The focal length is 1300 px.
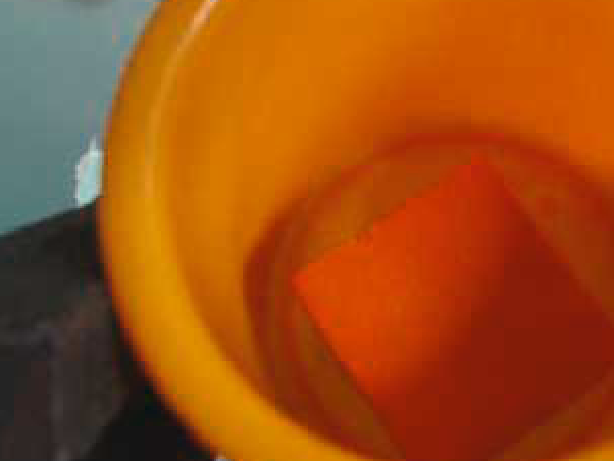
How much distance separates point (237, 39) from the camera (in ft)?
0.36

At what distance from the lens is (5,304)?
98mm

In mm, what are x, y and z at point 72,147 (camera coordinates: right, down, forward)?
(-40, -14, 225)

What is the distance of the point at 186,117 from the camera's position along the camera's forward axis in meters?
0.11

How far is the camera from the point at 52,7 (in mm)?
232

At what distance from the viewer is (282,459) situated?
0.09 meters

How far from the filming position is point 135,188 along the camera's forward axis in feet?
0.33

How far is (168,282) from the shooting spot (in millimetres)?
99

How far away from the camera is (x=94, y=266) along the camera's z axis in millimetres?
105

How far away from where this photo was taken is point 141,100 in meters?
0.10
